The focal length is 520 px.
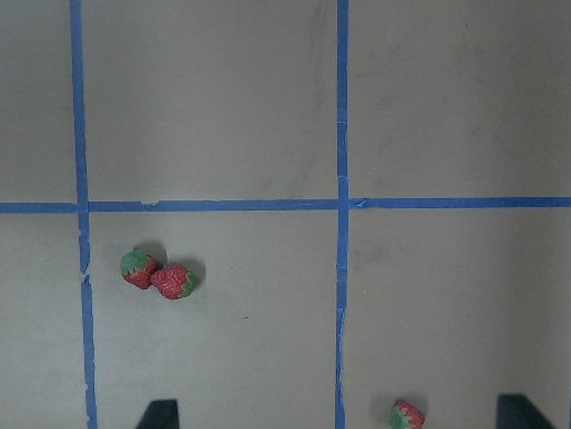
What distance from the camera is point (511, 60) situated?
18.87 inches

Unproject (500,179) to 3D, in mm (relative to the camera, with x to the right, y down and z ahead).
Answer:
(203, -33, 491)

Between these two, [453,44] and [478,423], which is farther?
[478,423]

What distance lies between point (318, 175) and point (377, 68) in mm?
111

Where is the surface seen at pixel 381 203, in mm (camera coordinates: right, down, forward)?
(91, -11, 492)

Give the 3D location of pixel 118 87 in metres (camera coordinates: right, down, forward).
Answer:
(-0.151, -0.115, 0.478)

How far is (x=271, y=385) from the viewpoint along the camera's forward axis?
1.667 feet

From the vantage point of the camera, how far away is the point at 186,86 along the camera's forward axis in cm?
47.9

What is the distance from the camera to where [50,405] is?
19.98 inches

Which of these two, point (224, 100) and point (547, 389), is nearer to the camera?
point (224, 100)

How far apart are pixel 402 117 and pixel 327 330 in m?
0.214

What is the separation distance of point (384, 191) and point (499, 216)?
0.370 feet

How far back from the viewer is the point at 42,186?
1.596 ft

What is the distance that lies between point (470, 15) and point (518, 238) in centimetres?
21.2

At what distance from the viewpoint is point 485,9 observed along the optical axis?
474mm

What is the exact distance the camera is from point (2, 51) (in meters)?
0.474

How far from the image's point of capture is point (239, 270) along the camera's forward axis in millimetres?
497

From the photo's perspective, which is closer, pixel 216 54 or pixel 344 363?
pixel 216 54

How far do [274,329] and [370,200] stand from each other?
0.153 metres

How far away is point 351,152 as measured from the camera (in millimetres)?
486

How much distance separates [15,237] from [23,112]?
11.5 cm
